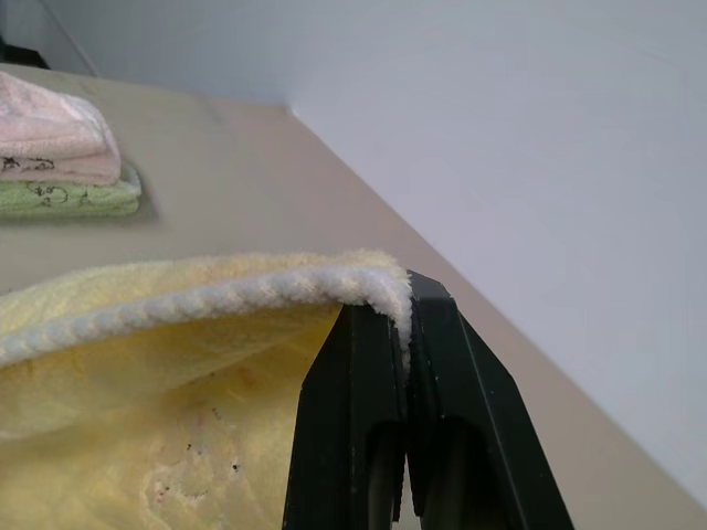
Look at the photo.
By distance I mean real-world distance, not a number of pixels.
(1) Between point (417, 349) and point (386, 321), how far is it? Tell me briefly.
Solution: 0.3 inches
(2) Give me the depth of point (371, 352). Tell me briefly.
Solution: I'd say 2.6 inches.
(3) What distance is point (502, 431) from the camera at? Tell me briefly.
Solution: Its depth is about 2.4 inches.
(4) Any idea how far point (535, 451) is from point (371, 352)? Tell me briefly.
Solution: 1.0 inches
(5) Would you say point (535, 451) or point (479, 269) is farther from the camera? Tell me briefly.
Solution: That would be point (479, 269).
(6) Camera-to-point (417, 349) range? Tell me briefly.
Solution: Around 2.8 inches.
(7) please estimate depth for point (457, 366)
Tell me briefly.
Solution: I'd say 2.6 inches.
(8) Between point (479, 269) and point (502, 431), how far is it? Tell me briefly.
Solution: Somewhere around 24.3 inches.
